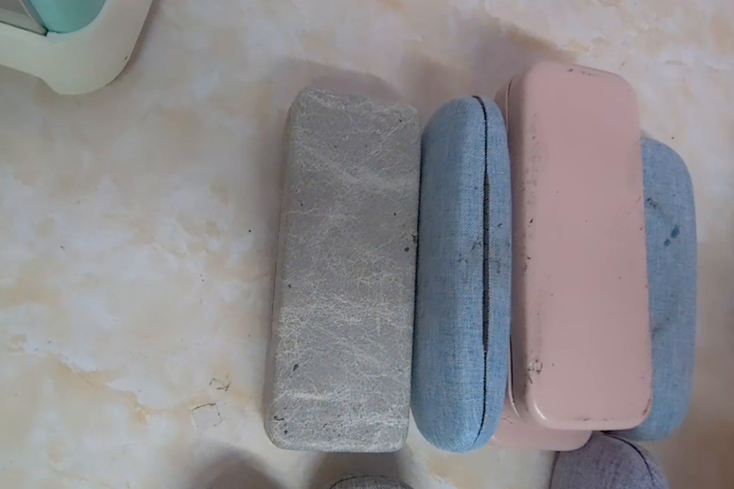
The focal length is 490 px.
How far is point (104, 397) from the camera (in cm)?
22.8
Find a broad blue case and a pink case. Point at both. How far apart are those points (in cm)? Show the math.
Broad blue case: pixel (466, 177), depth ~ 21.7 cm
Pink case: pixel (583, 371), depth ~ 21.5 cm
Gap across the image ~ 9.5 cm
Depth gap = 21.7 - 21.5 = 0.2 cm
Total distance = sqrt(gap across the image**2 + depth gap**2) = sqrt(9.5**2 + 0.2**2) = 9.5 cm
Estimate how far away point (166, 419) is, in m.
0.233
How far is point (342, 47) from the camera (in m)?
0.275
